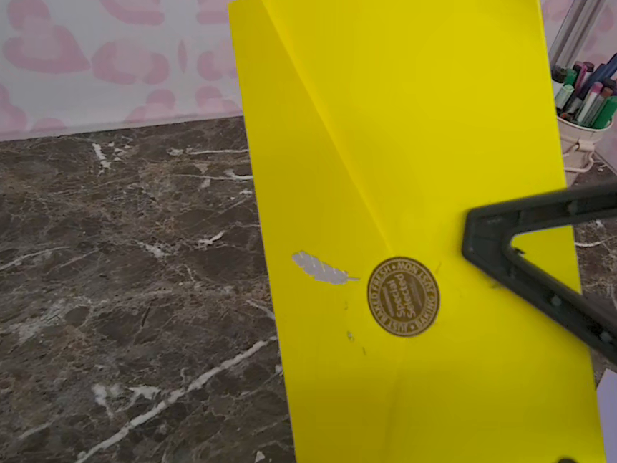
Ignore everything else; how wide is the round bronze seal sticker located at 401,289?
2 cm.

